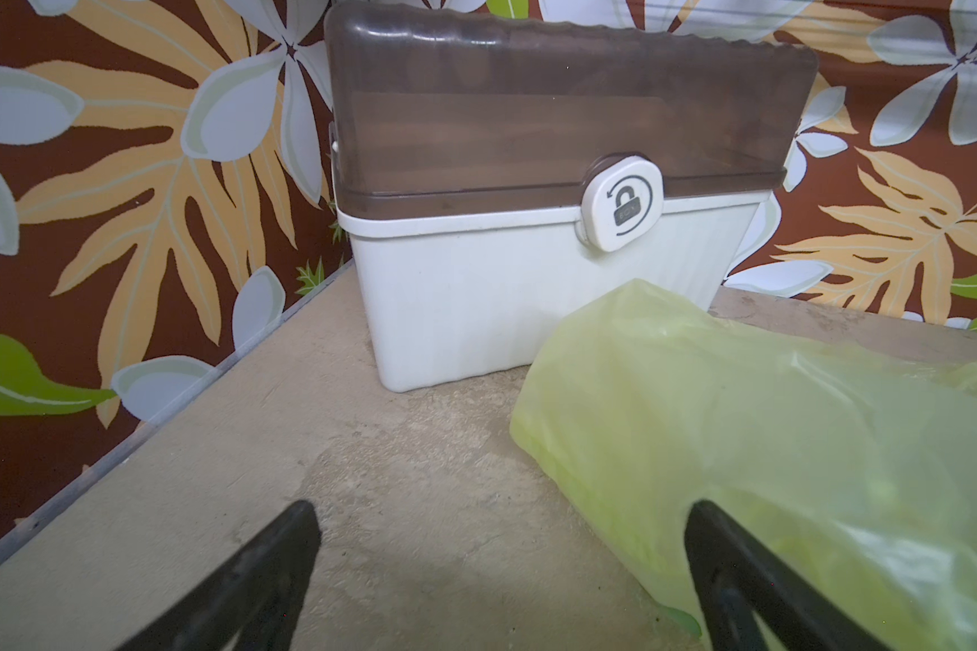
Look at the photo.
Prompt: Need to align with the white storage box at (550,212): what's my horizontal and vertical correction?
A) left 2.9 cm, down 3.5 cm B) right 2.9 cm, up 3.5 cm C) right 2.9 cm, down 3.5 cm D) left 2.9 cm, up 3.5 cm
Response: B

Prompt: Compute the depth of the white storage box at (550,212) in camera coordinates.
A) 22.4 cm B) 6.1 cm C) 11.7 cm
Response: A

